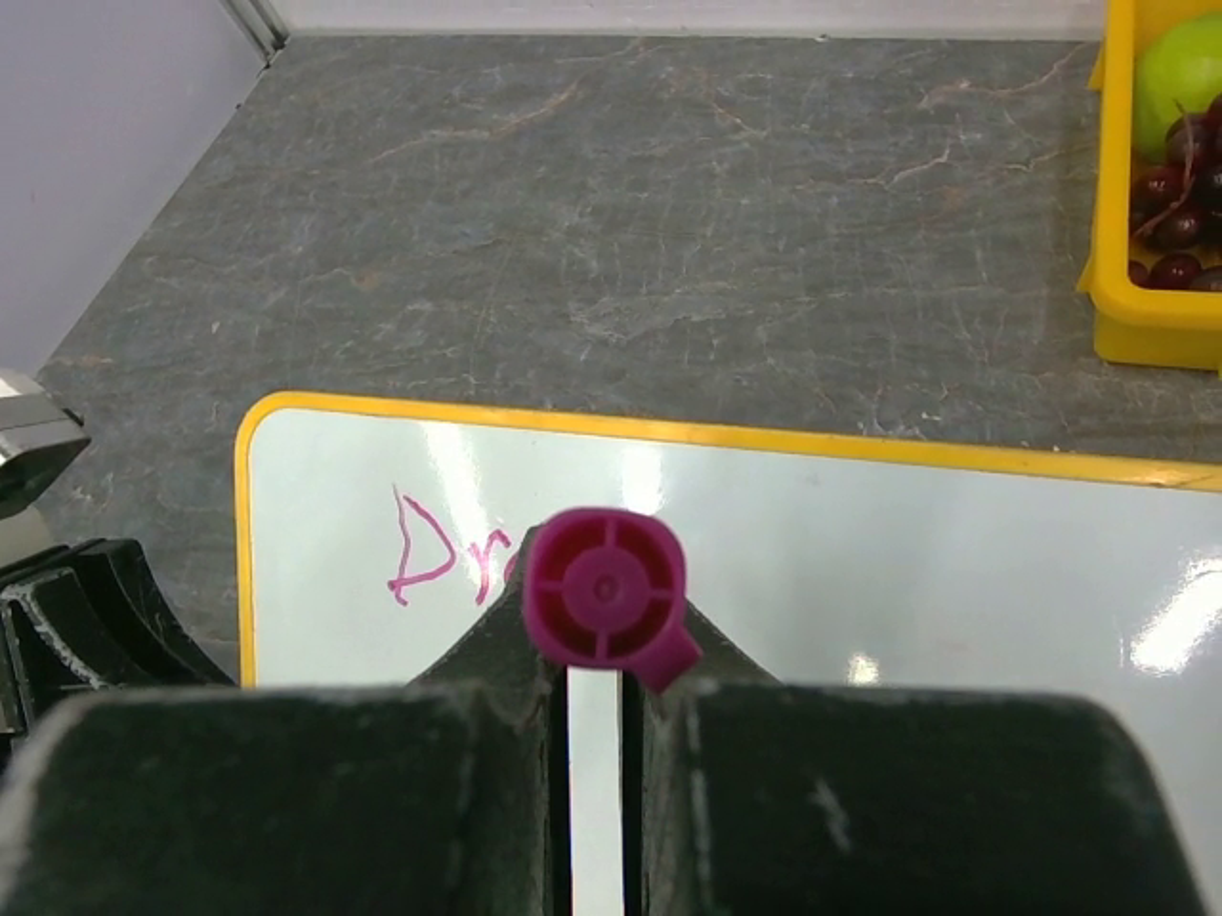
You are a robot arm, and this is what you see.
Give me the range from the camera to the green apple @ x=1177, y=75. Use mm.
around 359mm
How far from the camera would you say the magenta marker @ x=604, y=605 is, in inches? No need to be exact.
around 3in
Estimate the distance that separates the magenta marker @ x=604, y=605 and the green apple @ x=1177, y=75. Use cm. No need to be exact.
around 45cm
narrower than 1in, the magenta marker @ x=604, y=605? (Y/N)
Y
